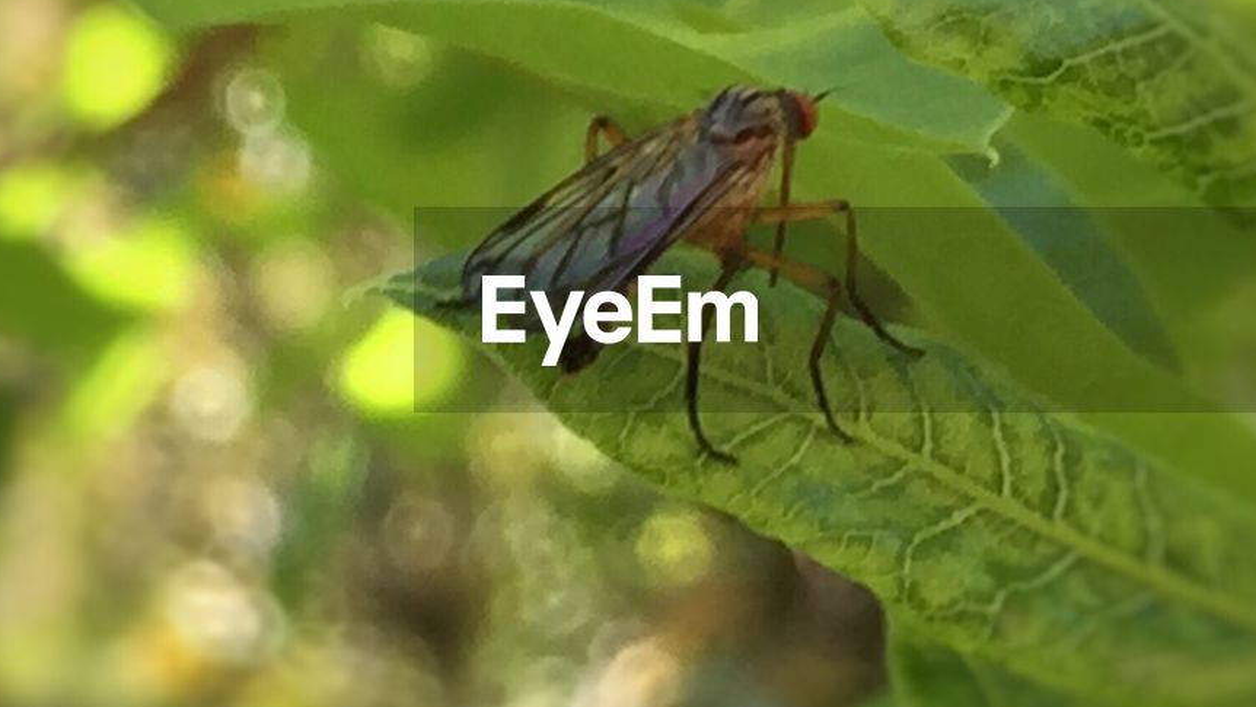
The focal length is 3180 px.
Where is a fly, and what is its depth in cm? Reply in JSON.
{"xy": [681, 207], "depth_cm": 9.8}
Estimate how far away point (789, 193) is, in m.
0.099
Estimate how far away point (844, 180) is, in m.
0.098
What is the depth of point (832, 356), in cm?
9.3
